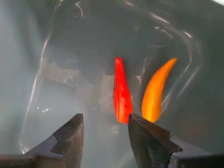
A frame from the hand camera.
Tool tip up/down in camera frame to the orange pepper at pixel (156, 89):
Up.
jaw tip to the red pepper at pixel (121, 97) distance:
1.1 inches.
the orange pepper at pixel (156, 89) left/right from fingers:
Right by 1.5 inches.
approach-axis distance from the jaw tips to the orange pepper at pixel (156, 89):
1.0 inches.
